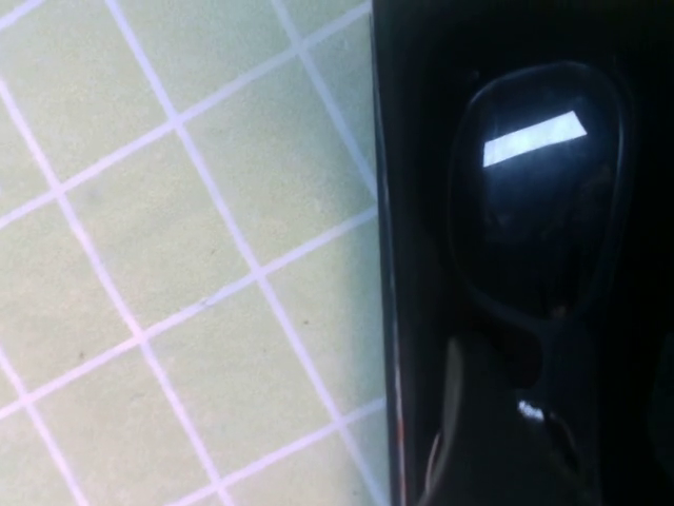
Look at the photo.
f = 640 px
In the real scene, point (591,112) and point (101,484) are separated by 7in, point to point.
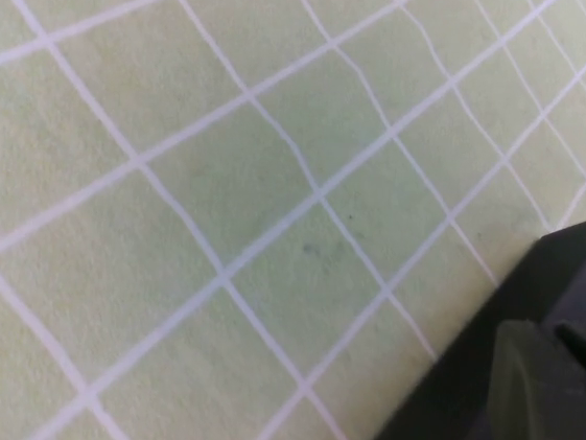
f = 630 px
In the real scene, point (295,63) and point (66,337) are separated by 5in, point to point.
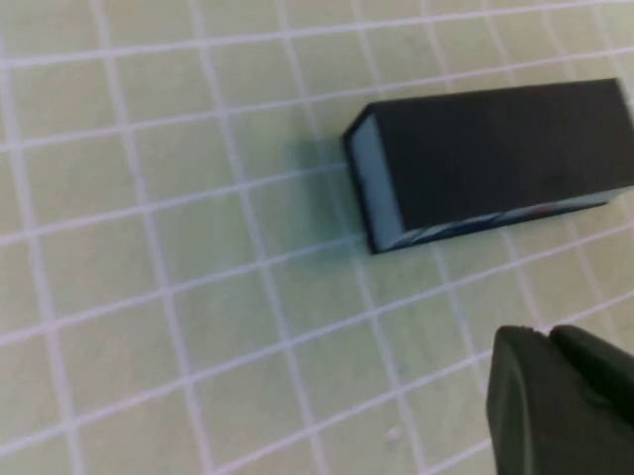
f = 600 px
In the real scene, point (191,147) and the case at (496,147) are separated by 6in, point to point.
